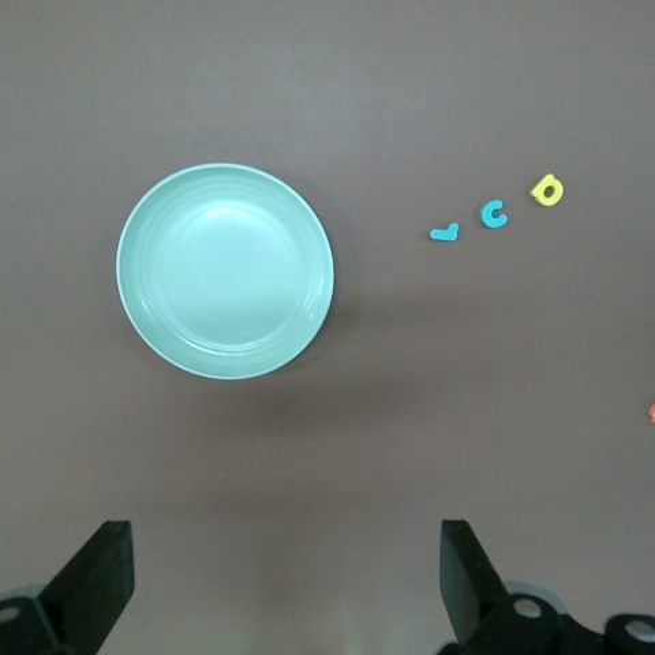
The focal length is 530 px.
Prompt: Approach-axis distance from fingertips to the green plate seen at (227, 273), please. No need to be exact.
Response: 35 cm.

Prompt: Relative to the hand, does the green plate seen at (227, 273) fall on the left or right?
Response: Left.

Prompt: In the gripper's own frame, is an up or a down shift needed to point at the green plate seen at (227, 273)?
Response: Up.

